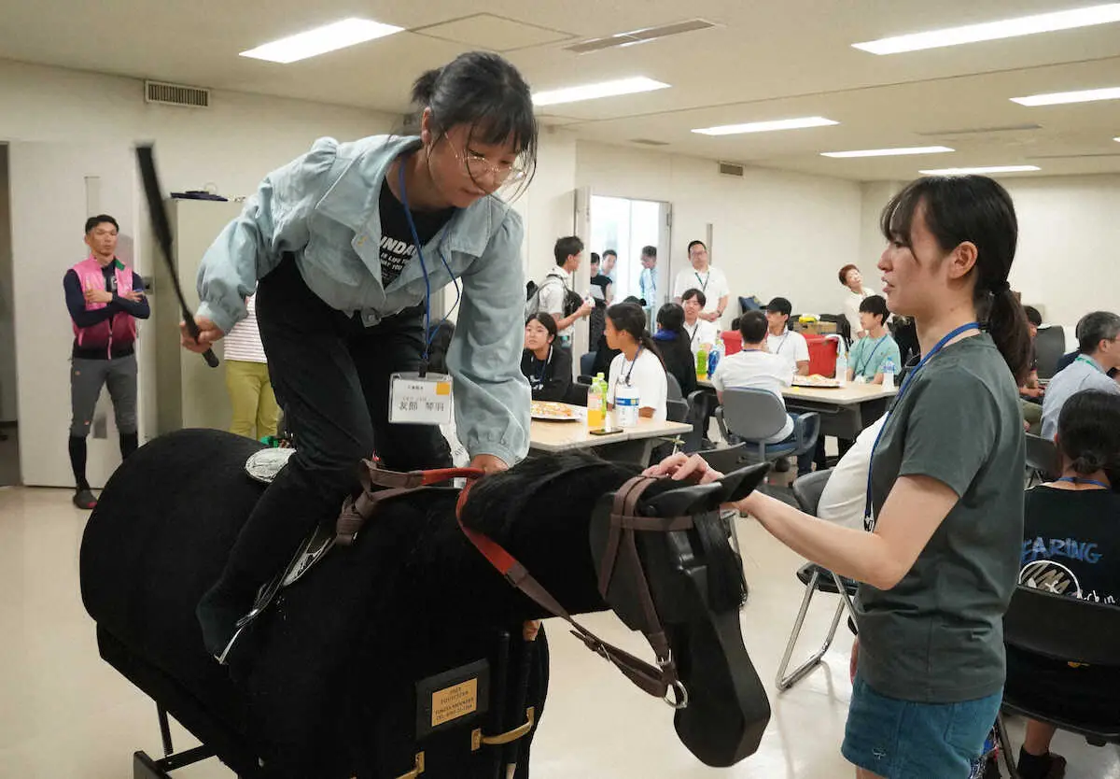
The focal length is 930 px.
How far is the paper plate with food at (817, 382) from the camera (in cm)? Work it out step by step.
Endpoints: (793, 380), (843, 382)
Actual size ≈ 37.3 cm
Size in the image = sqrt((843 - 793)^2 + (382 - 380)^2) = 50 px
Distance from the camera = focal length * actual size / size in the image = 930 * 37.3 / 50 = 693.8 cm
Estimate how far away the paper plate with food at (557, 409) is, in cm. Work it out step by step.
Endpoints: (530, 409), (584, 414)
Actual size ≈ 28.9 cm
Size in the image = sqrt((584 - 530)^2 + (414 - 409)^2) = 54 px
Distance from the camera = focal length * actual size / size in the image = 930 * 28.9 / 54 = 497.7 cm
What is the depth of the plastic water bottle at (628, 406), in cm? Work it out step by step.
Endpoints: (625, 383), (625, 428)
Actual size ≈ 23.4 cm
Size in the image = 428 - 383 = 45 px
Distance from the camera = focal length * actual size / size in the image = 930 * 23.4 / 45 = 483.6 cm
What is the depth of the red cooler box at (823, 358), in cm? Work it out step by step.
Endpoints: (822, 335), (822, 376)
Actual size ≈ 34.8 cm
Size in the image = 376 - 335 = 41 px
Distance from the camera = focal length * actual size / size in the image = 930 * 34.8 / 41 = 789.4 cm
